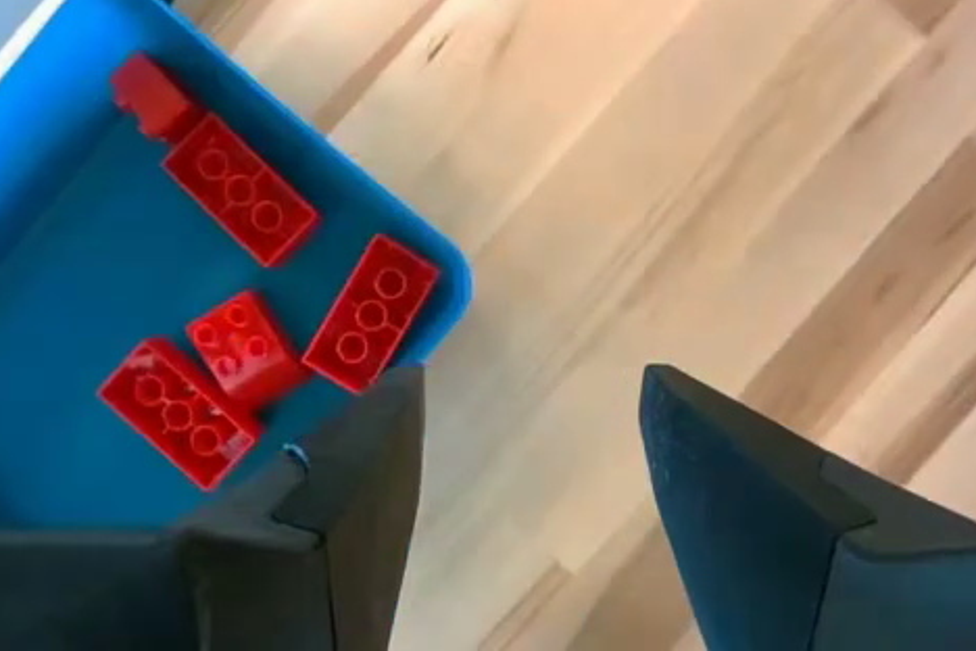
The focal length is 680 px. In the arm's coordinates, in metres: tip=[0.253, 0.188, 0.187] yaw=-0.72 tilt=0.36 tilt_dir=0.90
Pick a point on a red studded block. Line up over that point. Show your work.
Red studded block: pixel (159, 391)
Where the gripper would land: (514, 327)
Error right in the picture: about -0.155 m
Error up in the picture: about -0.027 m
Picture right, in the arm's axes = (cos(yaw), sin(yaw)) = (cos(-0.72), sin(-0.72)) = (0.752, -0.659)
Picture up, in the arm's axes = (-sin(yaw), cos(yaw)) = (0.659, 0.752)
Move = error right * picture right + error up * picture up = -0.155 * (0.752, -0.659) + (-0.027) * (0.659, 0.752) = (-0.134, 0.082) m
Goal = tip + move = (0.253, 0.188) + (-0.134, 0.082) = (0.119, 0.270) m
Distance to move = sqrt((-0.134)^2 + 0.082^2) = 0.157 m
Already lined up (within 0.02 m)? 0.157 >= 0.02, so no
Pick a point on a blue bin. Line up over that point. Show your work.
Blue bin: pixel (44, 257)
Where the gripper would land: (514, 327)
Error right in the picture: about -0.218 m
Error up in the picture: about 0.033 m
Picture right, in the arm's axes = (cos(yaw), sin(yaw)) = (cos(-0.72), sin(-0.72)) = (0.752, -0.659)
Picture up, in the arm's axes = (-sin(yaw), cos(yaw)) = (0.659, 0.752)
Move = error right * picture right + error up * picture up = -0.218 * (0.752, -0.659) + 0.033 * (0.659, 0.752) = (-0.142, 0.168) m
Goal = tip + move = (0.253, 0.188) + (-0.142, 0.168) = (0.111, 0.356) m
Distance to move = sqrt((-0.142)^2 + 0.168^2) = 0.220 m
Already lined up (within 0.02 m)? 0.220 >= 0.02, so no
